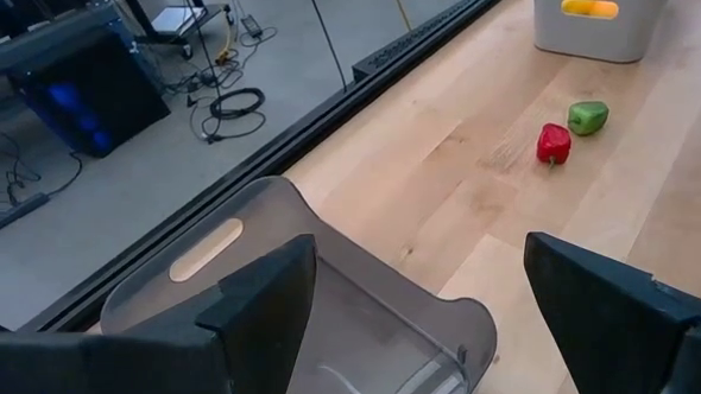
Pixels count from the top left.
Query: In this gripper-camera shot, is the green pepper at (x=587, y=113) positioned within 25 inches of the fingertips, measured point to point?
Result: yes
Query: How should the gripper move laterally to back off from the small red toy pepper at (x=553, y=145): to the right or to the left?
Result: left
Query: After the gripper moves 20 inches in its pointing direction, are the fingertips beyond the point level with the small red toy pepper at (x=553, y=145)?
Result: yes
